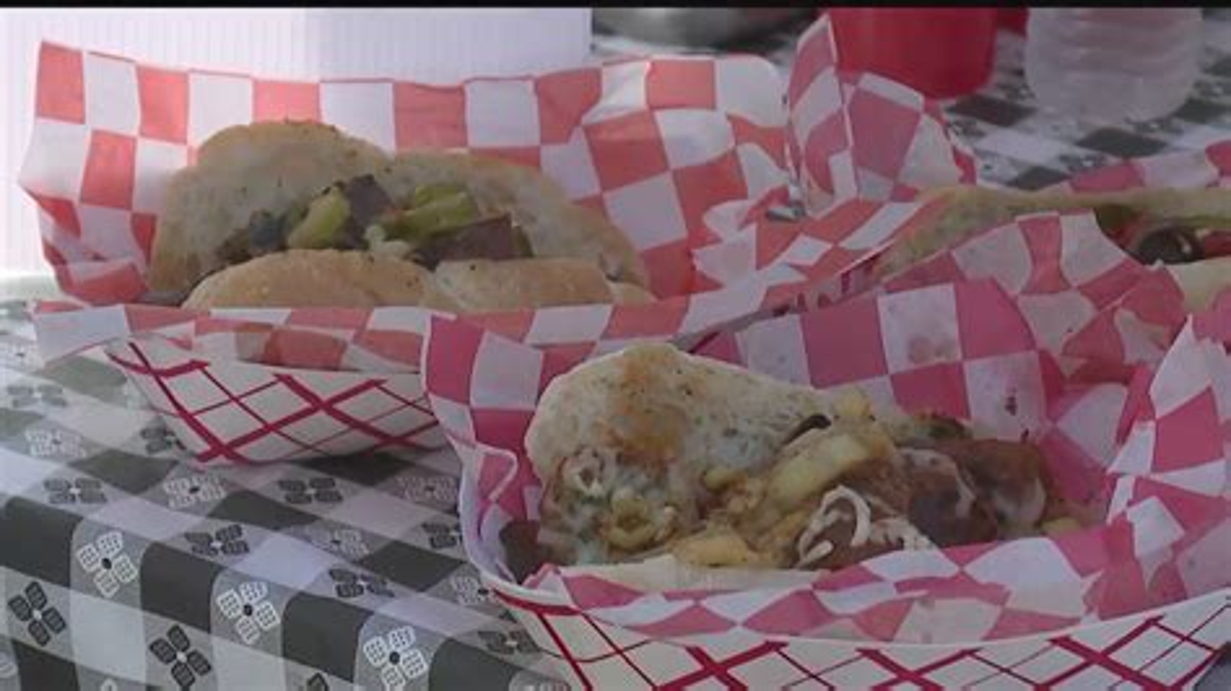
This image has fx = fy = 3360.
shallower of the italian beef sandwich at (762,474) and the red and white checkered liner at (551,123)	The italian beef sandwich
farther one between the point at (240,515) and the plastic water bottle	The plastic water bottle
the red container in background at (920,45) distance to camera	126.0 cm
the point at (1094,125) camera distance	124.2 cm
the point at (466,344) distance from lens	88.4 cm
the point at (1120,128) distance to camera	124.0 cm
